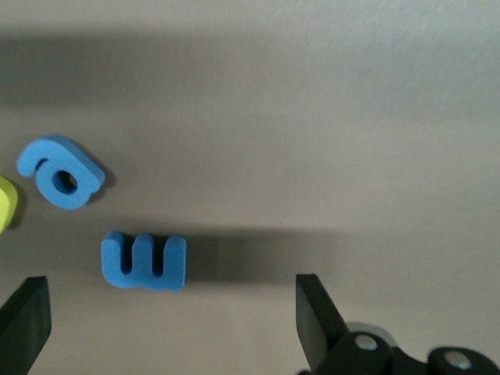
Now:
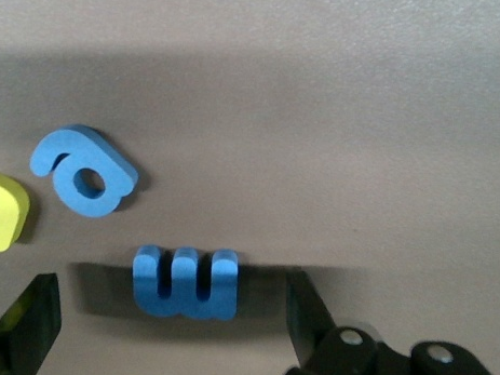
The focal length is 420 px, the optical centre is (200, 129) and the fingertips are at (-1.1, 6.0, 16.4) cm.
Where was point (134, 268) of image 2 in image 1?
[102, 249]
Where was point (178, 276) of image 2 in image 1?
[137, 256]
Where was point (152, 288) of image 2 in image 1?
[117, 265]
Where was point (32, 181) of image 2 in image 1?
[20, 179]
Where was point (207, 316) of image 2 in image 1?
[161, 288]
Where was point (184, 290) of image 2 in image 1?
[142, 267]
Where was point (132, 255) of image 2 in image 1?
[100, 238]
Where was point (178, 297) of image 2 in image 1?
[138, 273]
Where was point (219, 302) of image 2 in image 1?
[171, 277]
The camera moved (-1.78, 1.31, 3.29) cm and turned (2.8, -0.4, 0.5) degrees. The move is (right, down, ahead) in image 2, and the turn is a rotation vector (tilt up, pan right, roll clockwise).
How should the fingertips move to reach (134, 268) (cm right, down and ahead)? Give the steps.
Same point in image 1: (102, 249)
Lens distortion: small
Without the rotation = (102, 249) rotated by (-2.8, 0.4, -0.5) degrees = (105, 272)
Shift in x = 105 − 134 = -29 px
Pixels from centre = 105 − 200 = -95 px
Depth = (focal length × move right − pixels from centre × move ahead) / shift = (420 × (-1.78) − (-95) × 3.29) / (-29) = (-747.6 − (-312.55)) / (-29) = -435.05 / (-29) = 15.0 cm
Right of the camera = (x − centre x) × depth / focal length = (134 − 200) × 15.0 / 420 = -2.4 cm
Down from the camera = (y − centre y) × depth / focal length = (268 − 129) × 15.0 / 420 = 5.0 cm
From the fingertips = (right, down, depth) − fingertips = (-2.4, 5.0, 15.0) − (-1.1, 6.0, 16.4) = (-1.3, -1.0, -1.4) cm
Between the fingers? maybe
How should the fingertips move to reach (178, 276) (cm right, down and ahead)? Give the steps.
Same point in image 1: (137, 256)
Lens distortion: small
Without the rotation = (137, 256) rotated by (-2.8, 0.4, -0.5) degrees = (140, 279)
Shift in x = 140 − 178 = -38 px
Pixels from centre = 140 − 200 = -60 px
Depth = (focal length × move right − pixels from centre × move ahead) / shift = (420 × (-1.78) − (-60) × 3.29) / (-38) = (-747.6 − (-197.4)) / (-38) = -550.2 / (-38) = 14.5 cm
Right of the camera = (x − centre x) × depth / focal length = (178 − 200) × 14.5 / 420 = -0.8 cm
Down from the camera = (y − centre y) × depth / focal length = (276 − 129) × 14.5 / 420 = 5.1 cm
From the fingertips = (right, down, depth) − fingertips = (-0.8, 5.1, 14.5) − (-1.1, 6.0, 16.4) = (0.3, -0.9, -1.9) cm
Between the fingers? maybe
